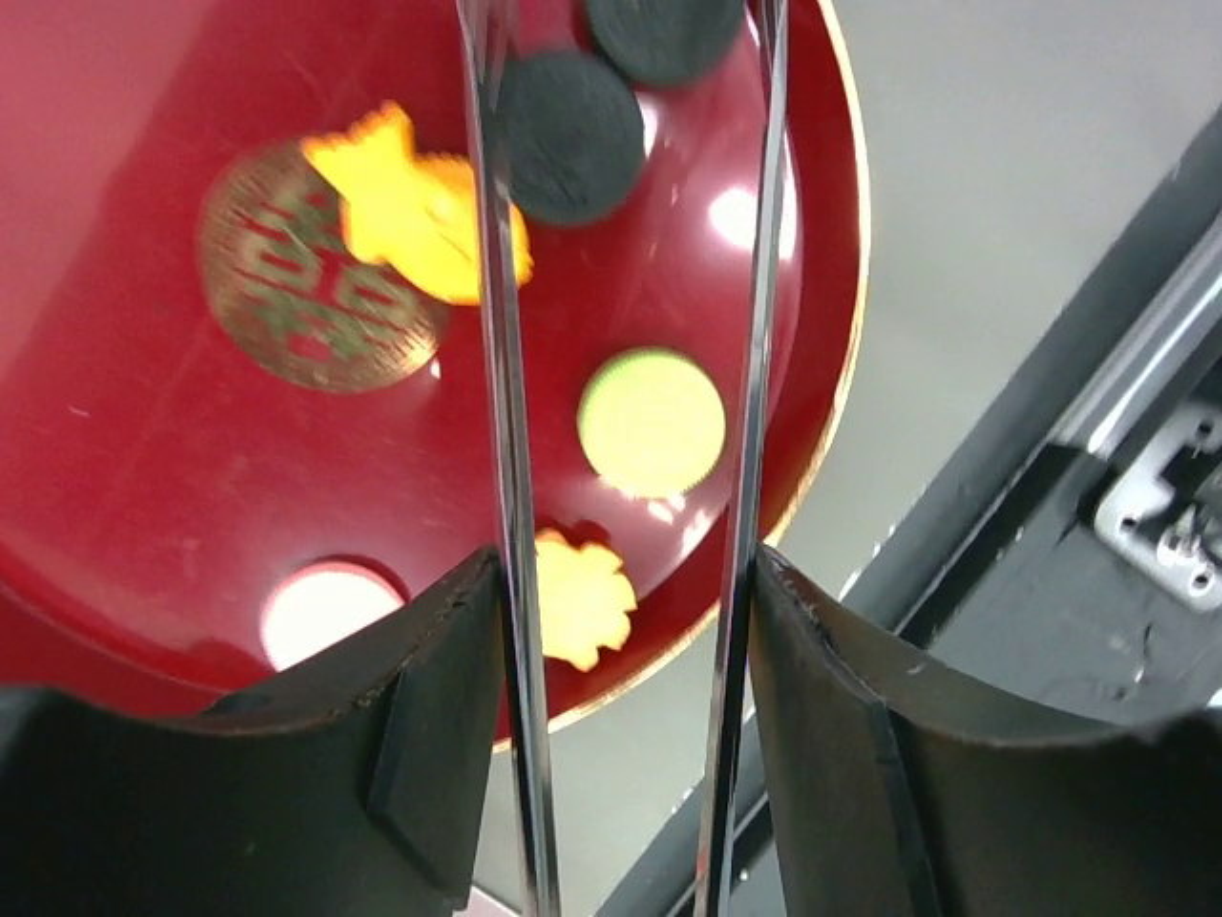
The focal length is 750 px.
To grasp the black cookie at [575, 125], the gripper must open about 36 mm.
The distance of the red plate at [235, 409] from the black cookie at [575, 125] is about 127 mm.
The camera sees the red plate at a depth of 218 mm.
